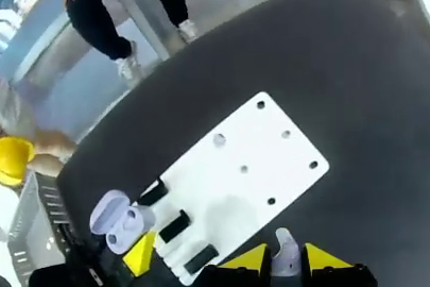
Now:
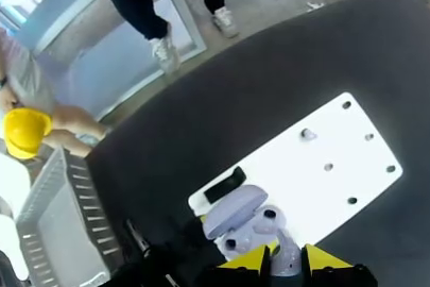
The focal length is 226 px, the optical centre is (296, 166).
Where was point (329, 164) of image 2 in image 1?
[243, 166]
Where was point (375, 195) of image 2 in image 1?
[298, 193]
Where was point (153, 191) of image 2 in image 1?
hidden
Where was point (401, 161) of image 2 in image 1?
[327, 155]
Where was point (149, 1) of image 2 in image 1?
[110, 24]
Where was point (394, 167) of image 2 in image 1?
[317, 162]
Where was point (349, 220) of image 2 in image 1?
[271, 221]
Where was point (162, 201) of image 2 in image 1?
hidden
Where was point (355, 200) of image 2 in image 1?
[273, 200]
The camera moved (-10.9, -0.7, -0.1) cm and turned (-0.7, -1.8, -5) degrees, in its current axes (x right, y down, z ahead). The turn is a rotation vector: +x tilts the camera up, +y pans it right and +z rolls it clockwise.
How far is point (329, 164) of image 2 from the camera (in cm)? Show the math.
Same point in image 1: (243, 166)
Lens distortion: small
With the camera's turn undone = (243, 166) rotated by (0.7, 1.8, 5) degrees = (251, 159)
Shift in x = 251 - 329 = -78 px
Pixels from centre = 251 - 296 = -45 px
Depth = (focal length × move right - pixels from centre × move ahead) / shift = (226 × (-10.9) - (-45) × (-0.1)) / (-78) = (-2463.4 - 4.5) / (-78) = -2467.9 / (-78) = 31.6 cm
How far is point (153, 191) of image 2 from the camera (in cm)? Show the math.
Same point in image 1: hidden, so can't triangulate
Depth ≈ 29.9 cm
